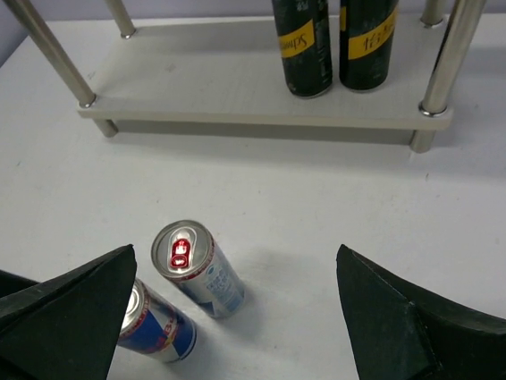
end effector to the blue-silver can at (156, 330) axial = 28 mm.
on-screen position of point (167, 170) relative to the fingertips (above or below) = Above.
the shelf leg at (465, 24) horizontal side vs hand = Right.
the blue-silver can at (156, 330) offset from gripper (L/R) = Left: 69 mm.
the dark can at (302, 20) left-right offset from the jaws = Right: 58 mm.
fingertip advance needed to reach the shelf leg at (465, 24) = 233 mm.
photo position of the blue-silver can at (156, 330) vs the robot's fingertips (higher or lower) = Lower.
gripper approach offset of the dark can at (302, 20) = 287 mm.
